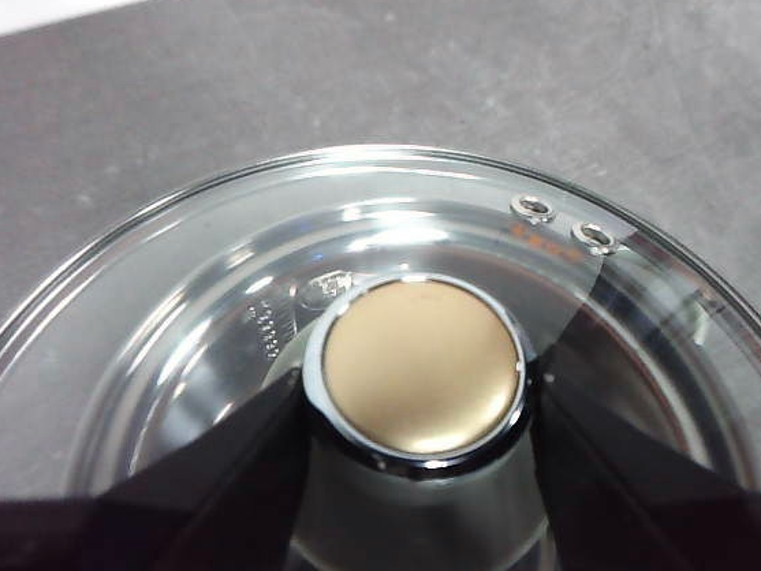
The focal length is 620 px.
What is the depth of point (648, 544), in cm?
7.6
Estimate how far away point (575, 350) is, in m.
0.182
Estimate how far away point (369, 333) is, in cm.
11.4
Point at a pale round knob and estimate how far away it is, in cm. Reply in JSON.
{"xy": [420, 362], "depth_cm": 11.0}
